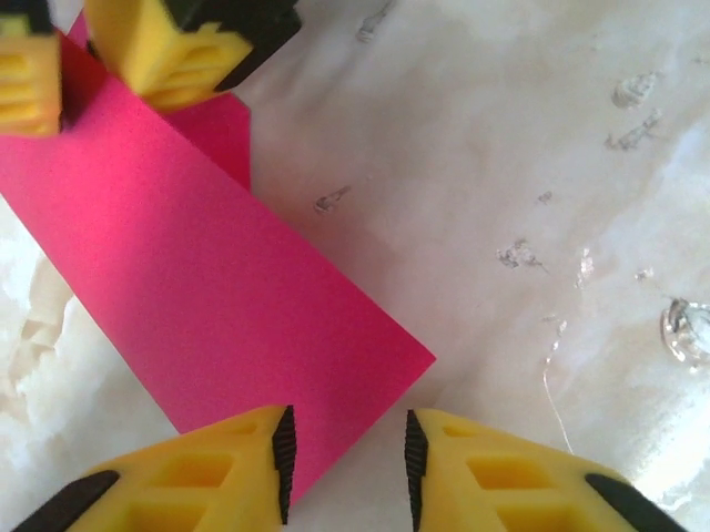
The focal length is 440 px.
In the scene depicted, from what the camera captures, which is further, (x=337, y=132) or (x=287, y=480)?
(x=337, y=132)

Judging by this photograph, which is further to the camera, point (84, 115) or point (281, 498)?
point (84, 115)

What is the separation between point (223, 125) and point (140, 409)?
10.4 centimetres

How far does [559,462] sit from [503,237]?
0.060 metres

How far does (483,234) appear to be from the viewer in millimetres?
114

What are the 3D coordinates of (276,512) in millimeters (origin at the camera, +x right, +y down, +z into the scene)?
(-12, 42, 75)

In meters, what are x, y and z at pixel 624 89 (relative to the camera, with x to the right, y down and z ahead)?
(0.066, -0.043, 0.103)

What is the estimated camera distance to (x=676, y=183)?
0.099 meters

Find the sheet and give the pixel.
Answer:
[211,299]

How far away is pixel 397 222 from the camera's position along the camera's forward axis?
0.123 meters

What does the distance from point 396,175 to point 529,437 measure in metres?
0.077

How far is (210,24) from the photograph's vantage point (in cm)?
7.7

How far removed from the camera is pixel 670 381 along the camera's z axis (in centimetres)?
9.8

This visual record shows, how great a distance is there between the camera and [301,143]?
0.134 m

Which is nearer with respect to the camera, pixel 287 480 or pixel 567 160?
pixel 287 480

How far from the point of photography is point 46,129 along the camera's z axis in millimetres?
102

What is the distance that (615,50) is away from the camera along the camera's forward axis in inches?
4.08

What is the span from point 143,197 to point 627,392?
0.127 metres
